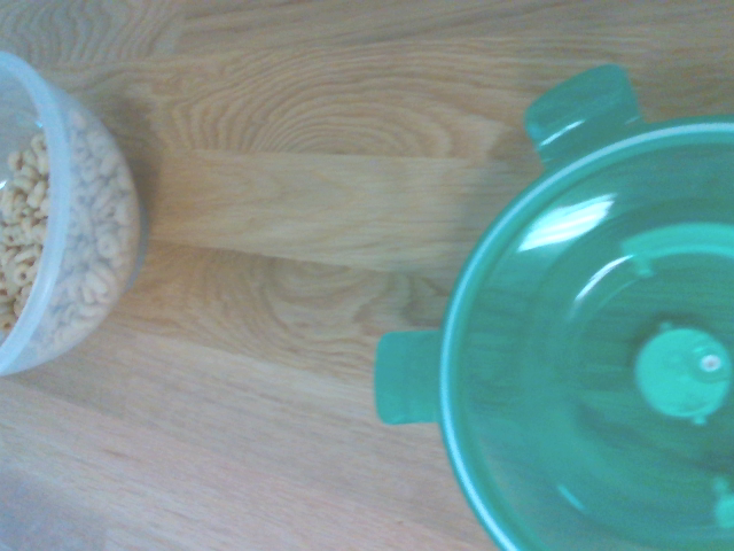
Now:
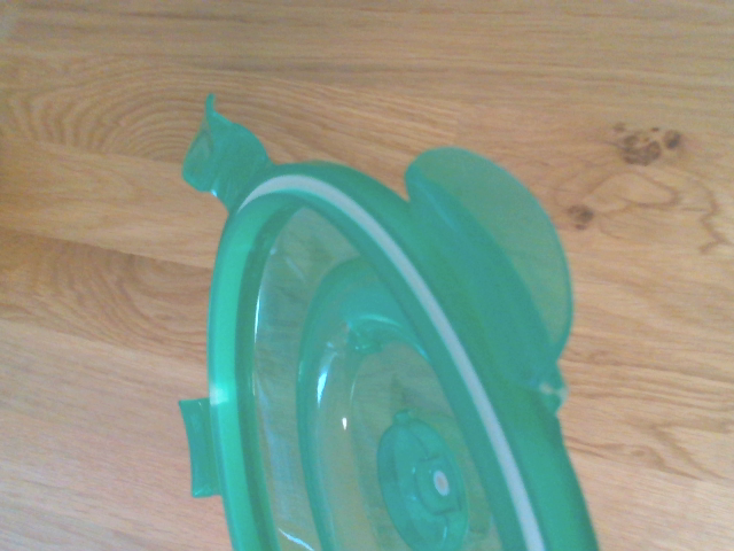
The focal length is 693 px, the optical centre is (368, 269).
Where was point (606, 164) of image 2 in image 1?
out of view
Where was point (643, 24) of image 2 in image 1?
out of view
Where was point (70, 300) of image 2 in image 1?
[216, 310]
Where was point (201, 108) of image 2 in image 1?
[344, 89]
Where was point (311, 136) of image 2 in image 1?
[461, 99]
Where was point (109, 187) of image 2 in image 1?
[255, 187]
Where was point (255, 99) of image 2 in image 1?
[399, 69]
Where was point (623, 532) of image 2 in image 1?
out of view
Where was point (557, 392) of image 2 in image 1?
out of view
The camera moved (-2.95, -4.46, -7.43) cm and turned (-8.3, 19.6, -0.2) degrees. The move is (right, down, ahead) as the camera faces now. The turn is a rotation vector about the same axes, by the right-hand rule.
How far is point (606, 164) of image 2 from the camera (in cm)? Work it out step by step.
In image 1: out of view, so can't triangulate
Depth by eye: about 31.6 cm
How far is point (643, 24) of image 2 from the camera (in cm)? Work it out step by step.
In image 1: out of view, so can't triangulate
Depth by eye: about 31.1 cm
